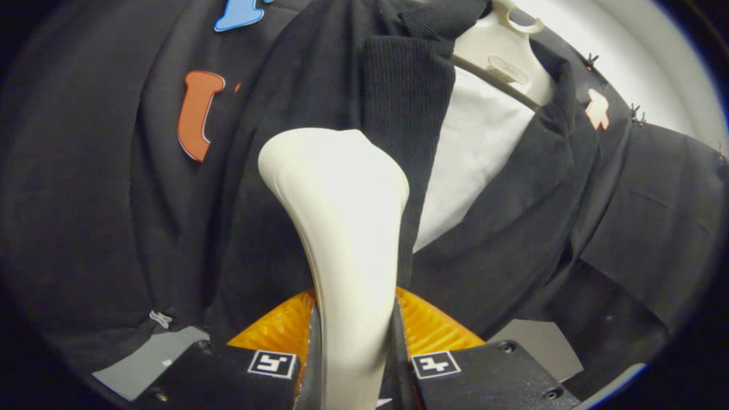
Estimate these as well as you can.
- What's the camera's distance to the ribbed collar at column 405, row 84 in meters?
- The camera is 0.160 metres from the ribbed collar at column 405, row 84.
- Please report how much more distance separates the camera from the white shirt at column 471, row 145 than from point column 447, row 78. [meters]
- Around 0.035 metres deeper.
- Measure how far the steamer at column 341, row 246 and the ribbed collar at column 405, row 84 are from each other. [meters]
- Close to 0.135 metres.
- I'd like the distance from the camera to the steamer at column 341, row 246. [meters]
- The steamer at column 341, row 246 sits about 0.113 metres away.
- Kindly provide the distance between the jacket at column 322, row 97 and the white shirt at column 471, row 145. [meters]
- Close to 0.127 metres.
- Camera distance of the jacket at column 322, row 97 in meters?
- Somewhere near 0.166 metres.
- Along the camera's depth axis, how much farther is point column 225, row 55 than point column 444, row 155 in meters?
- 0.329 metres more distance.
- Depth order question: does point column 207, row 63 come after point column 472, row 285 going away from the camera? (yes/no)
- yes
